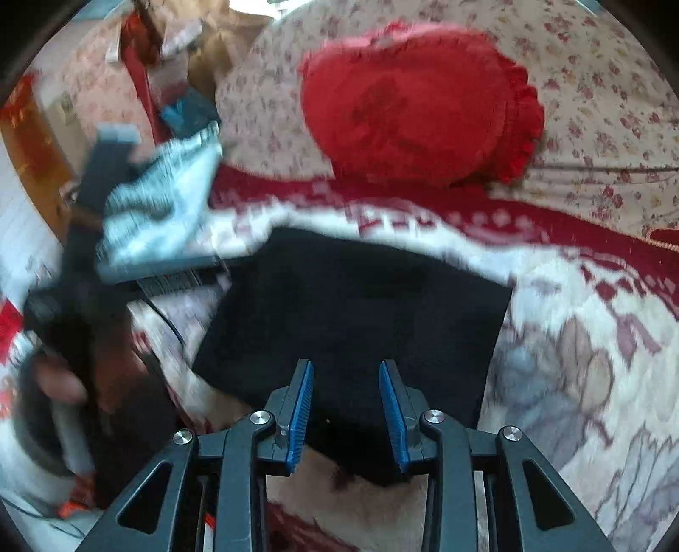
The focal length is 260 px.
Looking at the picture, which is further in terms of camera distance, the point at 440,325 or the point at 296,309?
the point at 296,309

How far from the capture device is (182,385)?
0.827ft

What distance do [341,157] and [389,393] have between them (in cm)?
44.5

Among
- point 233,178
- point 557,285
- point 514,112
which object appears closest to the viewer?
point 557,285

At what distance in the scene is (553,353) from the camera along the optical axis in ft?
0.46

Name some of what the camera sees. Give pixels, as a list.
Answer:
- floral blanket [594,339]

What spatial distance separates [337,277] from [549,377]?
0.17 metres

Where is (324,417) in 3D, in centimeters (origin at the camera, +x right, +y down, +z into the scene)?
(-1.0, 6.6, 13.8)

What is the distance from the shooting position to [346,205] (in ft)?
1.10

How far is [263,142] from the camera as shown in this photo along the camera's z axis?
2.001ft

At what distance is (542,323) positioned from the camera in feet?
0.51

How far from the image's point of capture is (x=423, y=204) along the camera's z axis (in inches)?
11.90

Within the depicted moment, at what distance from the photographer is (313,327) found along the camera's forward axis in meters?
0.17

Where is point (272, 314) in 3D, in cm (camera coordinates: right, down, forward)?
(-4.9, 1.0, 17.9)

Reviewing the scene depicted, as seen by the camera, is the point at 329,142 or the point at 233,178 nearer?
the point at 329,142

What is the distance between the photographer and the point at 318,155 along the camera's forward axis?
1.778 feet

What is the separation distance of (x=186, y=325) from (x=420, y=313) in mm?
267

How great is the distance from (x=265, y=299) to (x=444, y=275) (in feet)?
0.41
